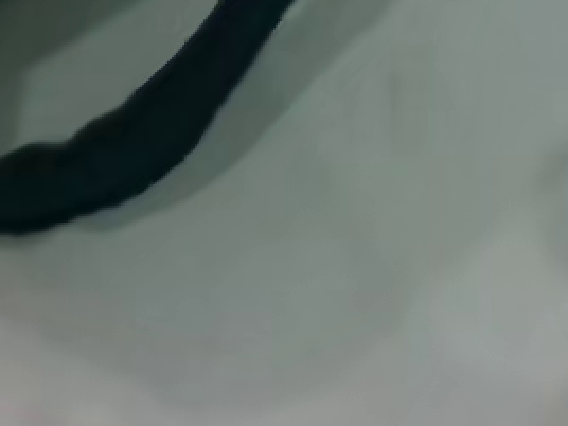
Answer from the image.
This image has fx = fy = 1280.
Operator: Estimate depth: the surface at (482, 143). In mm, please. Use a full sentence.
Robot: The image puts the surface at (482, 143) at a depth of 269 mm.
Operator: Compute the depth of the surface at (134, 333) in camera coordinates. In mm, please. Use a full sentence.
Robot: As far as I can tell, the surface at (134, 333) is 267 mm from the camera.
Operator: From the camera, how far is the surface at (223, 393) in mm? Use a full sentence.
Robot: The range from the camera to the surface at (223, 393) is 262 mm.
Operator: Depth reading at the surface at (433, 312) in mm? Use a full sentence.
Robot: The camera is separated from the surface at (433, 312) by 263 mm.
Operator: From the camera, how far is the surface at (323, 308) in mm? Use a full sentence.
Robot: The distance between the lens and the surface at (323, 308) is 265 mm.
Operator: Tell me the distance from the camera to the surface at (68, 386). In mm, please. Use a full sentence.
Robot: The camera depth at the surface at (68, 386) is 265 mm.
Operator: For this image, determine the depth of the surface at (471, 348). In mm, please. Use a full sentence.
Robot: The image puts the surface at (471, 348) at a depth of 260 mm.
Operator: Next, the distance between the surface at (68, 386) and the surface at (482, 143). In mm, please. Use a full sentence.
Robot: The straight-line distance between the surface at (68, 386) and the surface at (482, 143) is 99 mm.
